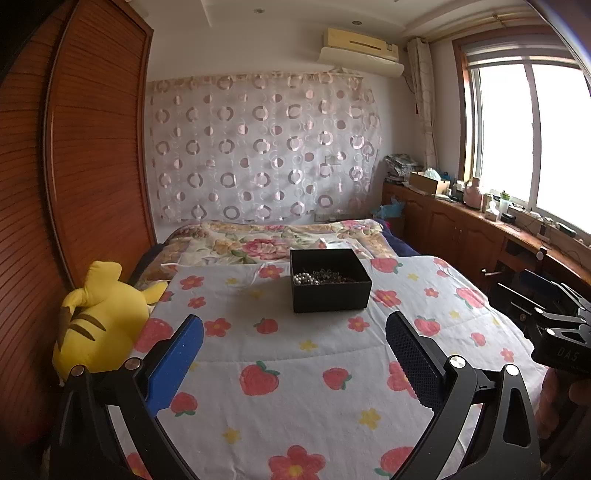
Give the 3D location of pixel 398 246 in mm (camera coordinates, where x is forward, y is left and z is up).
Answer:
(1245, -611, 27)

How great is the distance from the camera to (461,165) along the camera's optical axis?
153.3 cm

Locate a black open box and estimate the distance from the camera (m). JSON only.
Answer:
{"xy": [330, 295], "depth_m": 0.346}

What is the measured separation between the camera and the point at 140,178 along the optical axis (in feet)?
3.234

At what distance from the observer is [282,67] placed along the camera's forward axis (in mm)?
1604

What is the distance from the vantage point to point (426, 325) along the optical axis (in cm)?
31.7

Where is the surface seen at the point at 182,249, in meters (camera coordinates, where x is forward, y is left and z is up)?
(1.085, 0.589, 0.007)

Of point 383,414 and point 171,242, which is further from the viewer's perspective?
point 171,242

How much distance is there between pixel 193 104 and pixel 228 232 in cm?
135.3

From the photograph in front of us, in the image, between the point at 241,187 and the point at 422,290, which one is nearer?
the point at 422,290

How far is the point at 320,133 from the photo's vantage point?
192.8 cm

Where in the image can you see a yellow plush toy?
[100, 318]

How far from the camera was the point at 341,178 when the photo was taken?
213.5cm

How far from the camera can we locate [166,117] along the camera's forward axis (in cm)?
159.9

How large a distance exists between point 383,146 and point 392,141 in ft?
0.456

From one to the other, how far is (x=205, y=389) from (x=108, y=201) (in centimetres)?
93.7

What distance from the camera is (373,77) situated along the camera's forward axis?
68.22 inches

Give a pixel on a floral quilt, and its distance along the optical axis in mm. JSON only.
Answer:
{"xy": [273, 240], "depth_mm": 1309}

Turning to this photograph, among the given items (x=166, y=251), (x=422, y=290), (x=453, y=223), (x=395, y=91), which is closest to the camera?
(x=422, y=290)

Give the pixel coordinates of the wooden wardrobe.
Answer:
(92, 148)

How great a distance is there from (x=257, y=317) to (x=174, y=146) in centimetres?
205.7
